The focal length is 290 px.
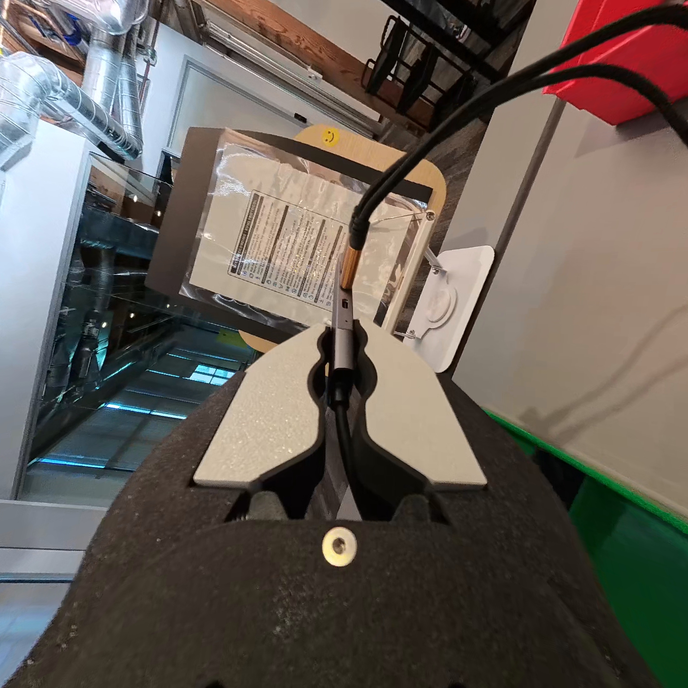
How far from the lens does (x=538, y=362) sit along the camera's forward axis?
34.3 cm

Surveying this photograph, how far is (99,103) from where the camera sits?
2.44 metres

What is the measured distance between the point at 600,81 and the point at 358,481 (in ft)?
1.44

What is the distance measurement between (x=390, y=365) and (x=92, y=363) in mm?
4855

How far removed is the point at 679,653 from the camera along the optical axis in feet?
0.64

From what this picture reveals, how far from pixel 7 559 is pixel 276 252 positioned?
3.64 metres

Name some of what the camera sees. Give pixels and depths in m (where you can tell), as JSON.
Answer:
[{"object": "green bin", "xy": [614, 521], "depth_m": 0.242}, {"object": "copper-coloured plug", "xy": [352, 268], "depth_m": 0.135}, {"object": "black cable", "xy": [424, 148]}, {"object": "stand", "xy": [409, 271], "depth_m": 0.402}, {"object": "slim grey usb hub", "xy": [343, 346], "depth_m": 0.112}]

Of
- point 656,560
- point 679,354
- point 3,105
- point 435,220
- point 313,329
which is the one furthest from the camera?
point 3,105

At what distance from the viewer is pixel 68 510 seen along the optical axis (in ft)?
7.92

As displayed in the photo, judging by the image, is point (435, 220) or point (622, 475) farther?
point (435, 220)

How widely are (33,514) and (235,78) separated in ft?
15.30

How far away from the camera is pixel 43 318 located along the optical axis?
2.20 meters

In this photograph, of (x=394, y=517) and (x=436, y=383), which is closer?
(x=394, y=517)

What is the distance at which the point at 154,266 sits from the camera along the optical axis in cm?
51.8

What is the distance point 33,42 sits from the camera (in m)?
2.59

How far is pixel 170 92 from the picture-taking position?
3.13 metres

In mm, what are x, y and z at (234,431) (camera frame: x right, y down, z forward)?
(-28, 23, 74)

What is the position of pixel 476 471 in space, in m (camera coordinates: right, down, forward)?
(0.030, 0.029, 0.066)
